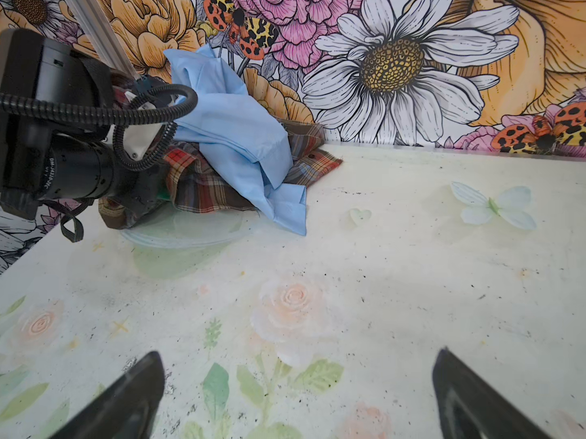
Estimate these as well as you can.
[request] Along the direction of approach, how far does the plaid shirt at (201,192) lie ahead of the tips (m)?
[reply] Around 0.342 m forward.
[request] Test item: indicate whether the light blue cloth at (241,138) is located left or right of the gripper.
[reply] The light blue cloth at (241,138)? left.
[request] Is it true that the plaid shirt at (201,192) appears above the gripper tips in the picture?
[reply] Yes.
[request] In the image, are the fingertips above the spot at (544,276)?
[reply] No.
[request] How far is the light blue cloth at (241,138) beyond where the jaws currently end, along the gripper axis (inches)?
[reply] The light blue cloth at (241,138): 14.8 in.
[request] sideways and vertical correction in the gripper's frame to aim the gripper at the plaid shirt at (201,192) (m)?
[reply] Aligning the claw with the plaid shirt at (201,192) in the end effector's frame takes 0.151 m left and 0.086 m down.
